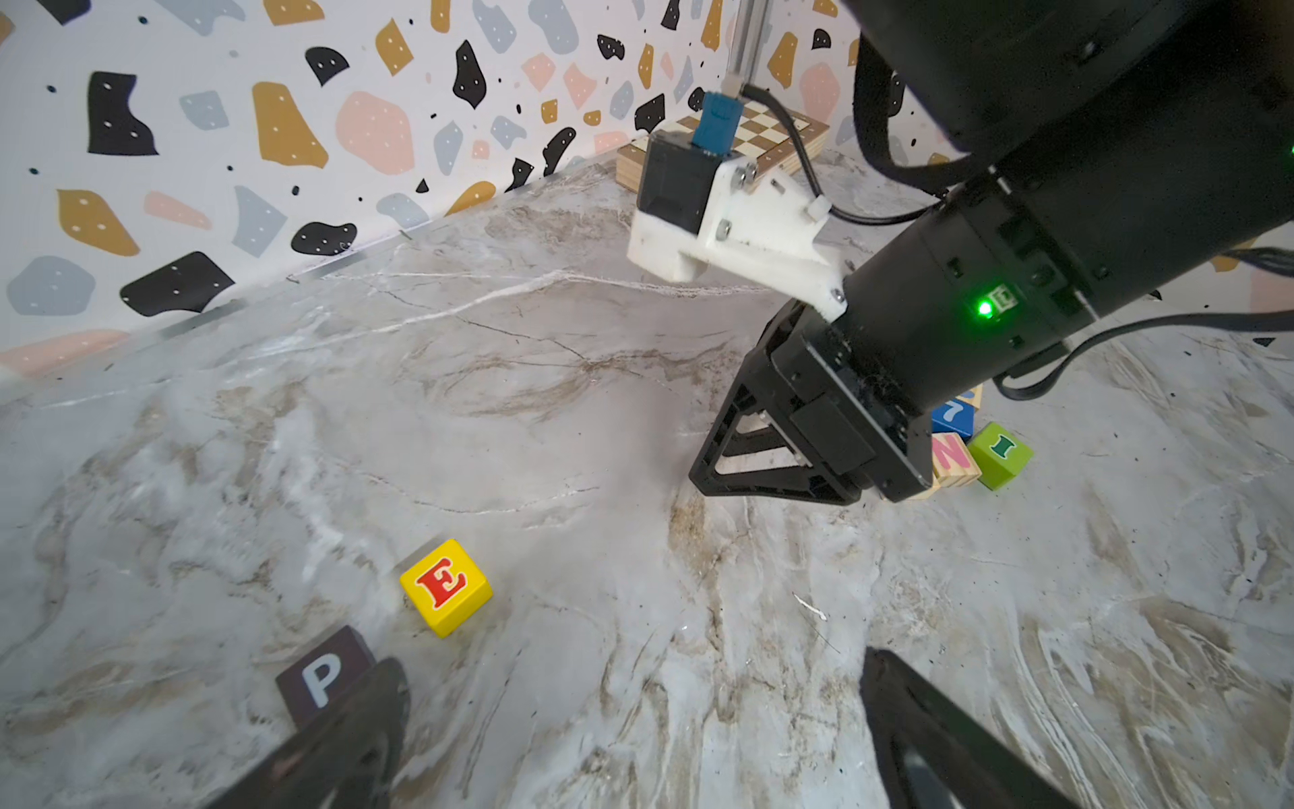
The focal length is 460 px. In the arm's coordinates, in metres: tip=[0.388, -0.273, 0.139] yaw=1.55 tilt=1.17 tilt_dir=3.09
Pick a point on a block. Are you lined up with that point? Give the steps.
Block: pixel (447, 585)
Going straight down, the gripper lands at: (615, 754)
Offset right in the image ≈ -0.079 m
Offset up in the image ≈ 0.056 m
Image right, in the arm's axes = (cos(yaw), sin(yaw)) = (cos(1.55), sin(1.55)) = (0.021, 1.000)
Image up, in the arm's axes = (-sin(yaw), cos(yaw)) = (-1.000, 0.021)
Move = offset right × image right + offset up × image up = -0.079 × (0.021, 1.000) + 0.056 × (-1.000, 0.021) = (-0.058, -0.078) m
New position = tip + move = (0.388, -0.273) + (-0.058, -0.078) = (0.330, -0.351) m
Distance to move = √((-0.058)² + (-0.078)²) = 0.097 m
Lined up (within 0.02 m)? 0.097 ≥ 0.02, so no
